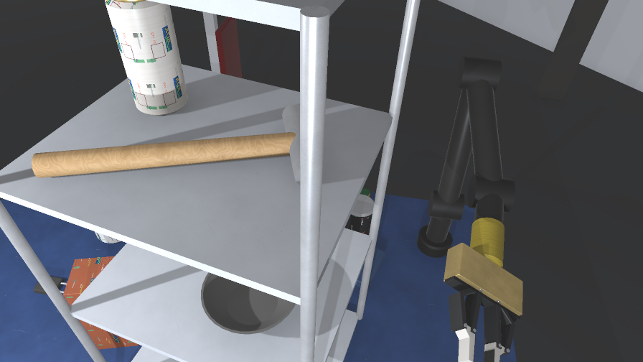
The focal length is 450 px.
Prompt: Between the spot at pixel (x=1, y=353) and the spot at pixel (x=184, y=144), which is nearer the lens? Answer in a sentence.
Response: The spot at pixel (x=184, y=144) is closer.

Prompt: what is distance of the hammer at (x=176, y=152) to the camera
Tell me briefly.
Response: 45.8 cm, roughly.

Prompt: Between the spot at pixel (x=328, y=211) and the spot at pixel (x=340, y=360), which is nearer the lens? Answer in a sentence.
Response: Pretty sure it's the spot at pixel (x=328, y=211).

Prompt: Along the viewing direction, how far away is the spot at pixel (x=575, y=205)? Tell me briefly.
Response: Depth: 231.7 cm.

Prompt: How far away from the viewer does the spot at pixel (x=633, y=224) sit? Answer in a sentence.
Response: It's about 223.4 cm away.

